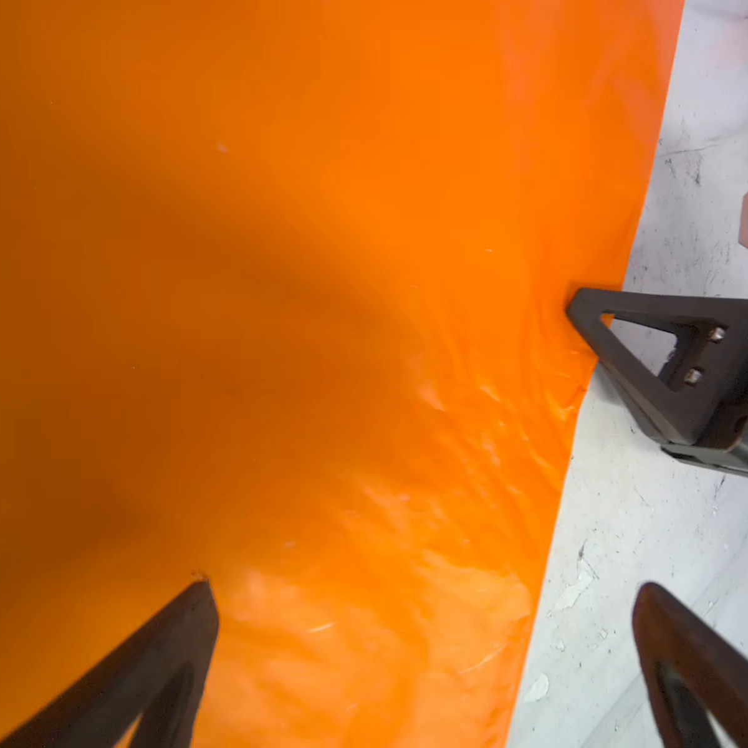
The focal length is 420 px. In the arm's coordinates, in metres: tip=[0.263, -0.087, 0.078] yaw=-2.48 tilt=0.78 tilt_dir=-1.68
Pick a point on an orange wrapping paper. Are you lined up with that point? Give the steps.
Orange wrapping paper: at (222, 240)
Going straight down, the gripper lands at: (324, 539)
Error right in the picture ≈ -0.035 m
Error up in the picture ≈ 0.089 m
Picture right, in the arm's axes = (cos(yaw), sin(yaw)) = (cos(-2.48), sin(-2.48)) = (-0.789, -0.614)
Picture up, in the arm's axes = (-sin(yaw), cos(yaw)) = (0.614, -0.789)
Move = error right × picture right + error up × picture up = -0.035 × (-0.789, -0.614) + 0.089 × (0.614, -0.789) = (0.082, -0.049) m
Target = tip + move = (0.263, -0.087) + (0.082, -0.049) = (0.345, -0.136) m
Distance to move = √(0.082² + (-0.049)²) = 0.096 m
Lined up (within 0.02 m)? 0.096 ≥ 0.02, so no
